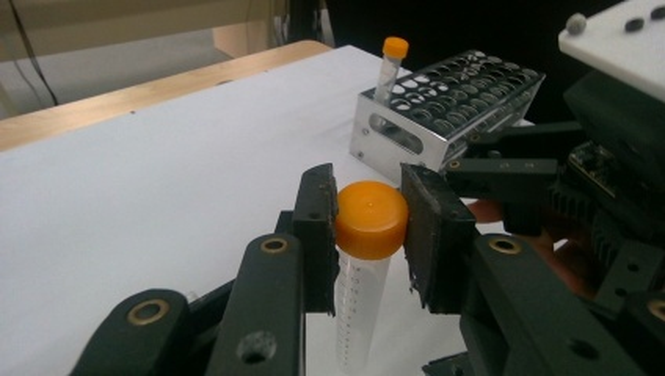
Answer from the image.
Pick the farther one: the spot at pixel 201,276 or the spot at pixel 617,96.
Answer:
the spot at pixel 201,276
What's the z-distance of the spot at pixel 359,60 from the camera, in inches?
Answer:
about 23.1 inches
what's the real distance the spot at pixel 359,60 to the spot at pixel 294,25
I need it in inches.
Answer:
about 41.6 inches
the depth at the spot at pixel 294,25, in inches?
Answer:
about 58.8 inches
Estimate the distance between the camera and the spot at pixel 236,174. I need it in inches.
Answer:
about 13.4 inches
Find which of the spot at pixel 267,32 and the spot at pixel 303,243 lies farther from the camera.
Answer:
the spot at pixel 267,32
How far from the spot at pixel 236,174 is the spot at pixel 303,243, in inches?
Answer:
about 10.9 inches
